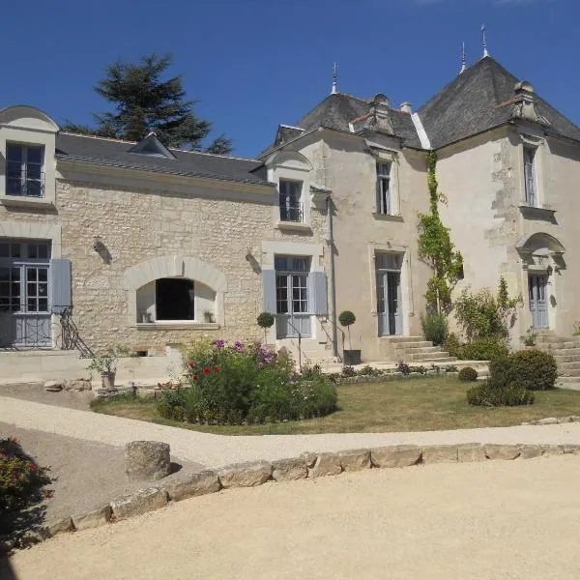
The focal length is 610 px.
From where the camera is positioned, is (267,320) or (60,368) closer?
(60,368)

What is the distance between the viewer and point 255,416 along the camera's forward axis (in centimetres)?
769

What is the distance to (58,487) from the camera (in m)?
5.06

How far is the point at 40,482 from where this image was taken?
5.12m

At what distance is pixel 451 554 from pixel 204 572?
1.49 meters

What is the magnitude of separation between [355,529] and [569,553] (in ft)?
4.36

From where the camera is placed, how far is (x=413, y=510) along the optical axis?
448 centimetres

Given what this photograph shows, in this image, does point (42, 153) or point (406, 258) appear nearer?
point (42, 153)

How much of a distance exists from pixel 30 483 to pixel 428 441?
12.6ft

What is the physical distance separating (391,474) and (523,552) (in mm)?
1875

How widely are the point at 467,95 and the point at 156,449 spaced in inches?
637

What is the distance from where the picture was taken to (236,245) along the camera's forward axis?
13.7 metres

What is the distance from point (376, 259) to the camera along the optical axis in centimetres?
1606

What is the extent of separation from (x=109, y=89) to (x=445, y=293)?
48.5ft

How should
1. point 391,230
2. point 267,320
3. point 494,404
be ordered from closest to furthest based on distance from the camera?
point 494,404 < point 267,320 < point 391,230

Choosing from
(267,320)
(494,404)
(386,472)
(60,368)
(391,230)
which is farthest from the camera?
(391,230)

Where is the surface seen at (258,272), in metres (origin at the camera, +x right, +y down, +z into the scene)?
(-0.72, -0.41, 13.89)

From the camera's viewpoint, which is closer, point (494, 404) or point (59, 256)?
point (494, 404)

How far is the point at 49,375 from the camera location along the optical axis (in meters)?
10.8

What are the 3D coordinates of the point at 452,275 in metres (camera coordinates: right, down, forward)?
(4.47, -0.41, 16.73)

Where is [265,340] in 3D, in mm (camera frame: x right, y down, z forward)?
(-554, 1141, 13695)

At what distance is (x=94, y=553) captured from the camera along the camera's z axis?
3.97 metres

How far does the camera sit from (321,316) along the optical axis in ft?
47.7
